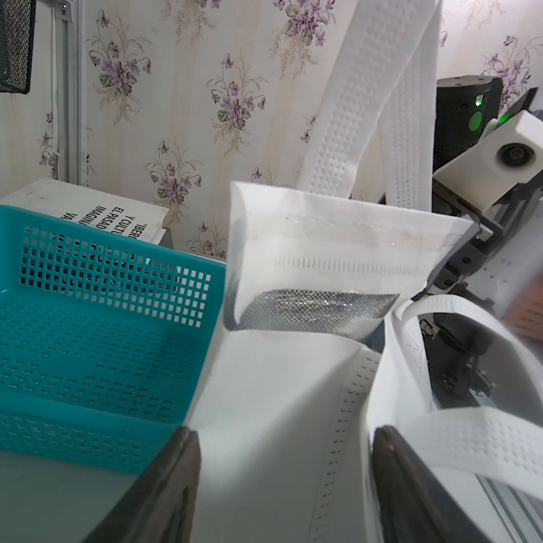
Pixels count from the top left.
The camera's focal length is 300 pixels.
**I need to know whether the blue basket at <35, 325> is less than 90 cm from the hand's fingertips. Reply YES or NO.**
YES.

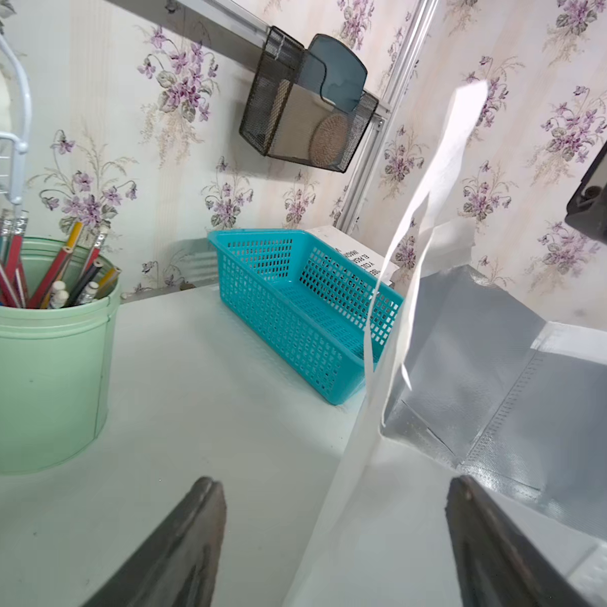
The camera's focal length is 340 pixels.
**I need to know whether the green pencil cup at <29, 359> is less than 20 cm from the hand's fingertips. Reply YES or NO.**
NO.

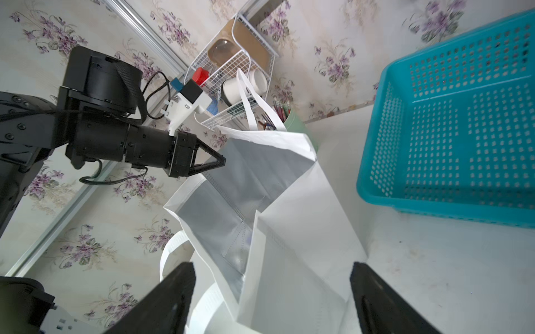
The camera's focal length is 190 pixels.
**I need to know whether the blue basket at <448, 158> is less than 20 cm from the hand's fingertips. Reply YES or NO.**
NO.

